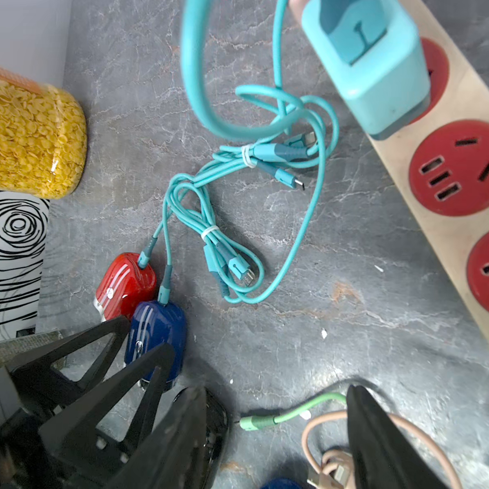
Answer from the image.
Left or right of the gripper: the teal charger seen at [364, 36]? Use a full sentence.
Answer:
For alignment with the teal charger seen at [364, 36], the direction of travel is right.
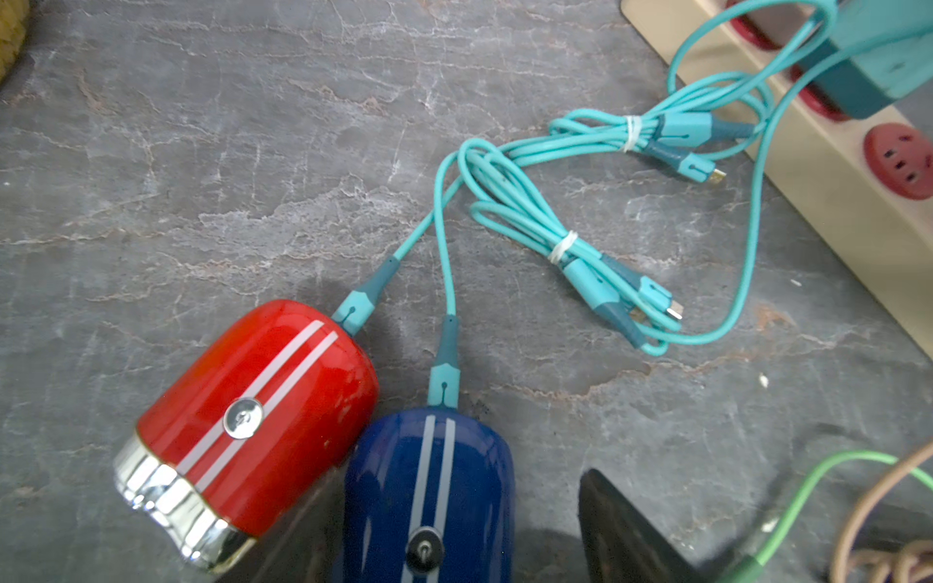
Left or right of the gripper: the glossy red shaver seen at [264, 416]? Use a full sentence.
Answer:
For alignment with the glossy red shaver seen at [264, 416], the direction of travel is left.
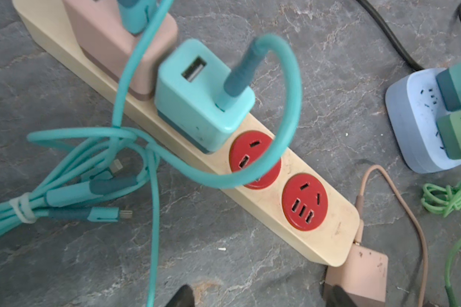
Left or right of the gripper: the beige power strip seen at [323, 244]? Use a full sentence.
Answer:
For alignment with the beige power strip seen at [323, 244], the direction of travel is right.
